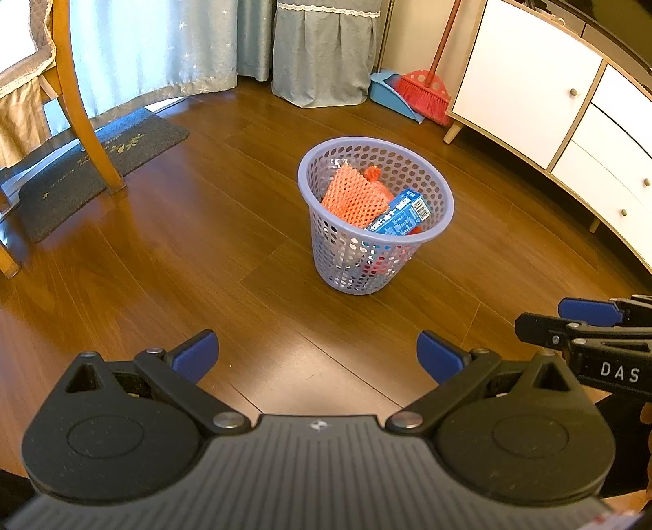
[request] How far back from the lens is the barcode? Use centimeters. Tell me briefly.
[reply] Looking through the camera, the barcode is about 41.4 centimetres away.
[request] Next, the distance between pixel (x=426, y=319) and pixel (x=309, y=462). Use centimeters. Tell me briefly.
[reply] The actual distance between pixel (x=426, y=319) and pixel (x=309, y=462) is close to 50.1 centimetres.
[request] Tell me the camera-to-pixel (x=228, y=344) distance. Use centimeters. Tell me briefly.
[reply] Pixel (x=228, y=344) sits 44.7 centimetres from the camera.
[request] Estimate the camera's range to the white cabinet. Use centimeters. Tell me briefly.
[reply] The white cabinet lies at roughly 56.1 centimetres from the camera.
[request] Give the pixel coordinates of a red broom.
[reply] (x=424, y=92)
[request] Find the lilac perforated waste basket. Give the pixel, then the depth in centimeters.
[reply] (x=359, y=261), 41.0 centimetres
